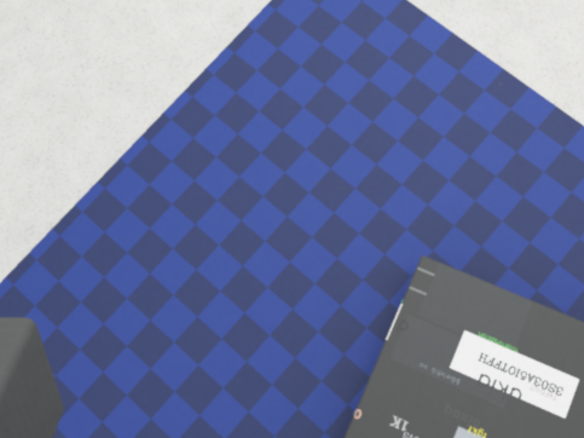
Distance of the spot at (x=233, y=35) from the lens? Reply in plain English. The z-distance from the camera to the spot at (x=233, y=35) is 150.3 cm.
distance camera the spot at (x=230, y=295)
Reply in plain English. From the lens, the spot at (x=230, y=295) is about 42.3 cm away.
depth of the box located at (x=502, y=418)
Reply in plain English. The z-distance from the camera to the box located at (x=502, y=418) is 35.8 cm.
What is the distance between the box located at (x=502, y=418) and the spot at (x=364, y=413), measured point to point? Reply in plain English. As the crow flies, the box located at (x=502, y=418) to the spot at (x=364, y=413) is 7.1 cm.
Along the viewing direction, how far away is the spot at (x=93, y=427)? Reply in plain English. From the lens, the spot at (x=93, y=427) is about 41.2 cm away.
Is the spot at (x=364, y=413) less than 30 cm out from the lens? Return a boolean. False
